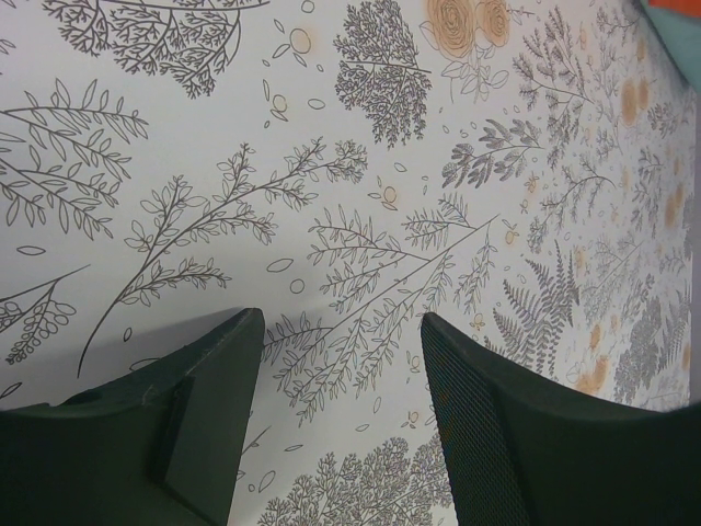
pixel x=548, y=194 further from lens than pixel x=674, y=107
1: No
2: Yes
1
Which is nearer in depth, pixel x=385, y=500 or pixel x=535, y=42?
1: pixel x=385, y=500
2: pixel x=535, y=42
1
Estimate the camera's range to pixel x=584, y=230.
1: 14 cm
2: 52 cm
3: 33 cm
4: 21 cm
3
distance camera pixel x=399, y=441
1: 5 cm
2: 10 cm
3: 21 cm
3
